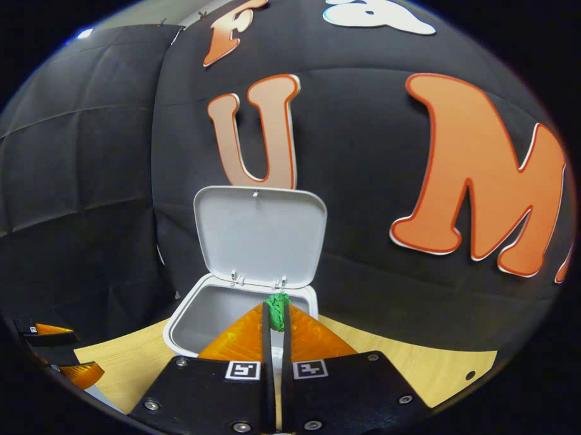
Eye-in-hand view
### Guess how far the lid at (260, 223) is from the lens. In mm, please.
about 283 mm

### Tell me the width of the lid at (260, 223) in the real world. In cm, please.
about 18.7 cm

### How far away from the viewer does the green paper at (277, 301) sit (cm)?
about 13.5 cm

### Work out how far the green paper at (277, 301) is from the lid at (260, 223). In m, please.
about 0.161 m

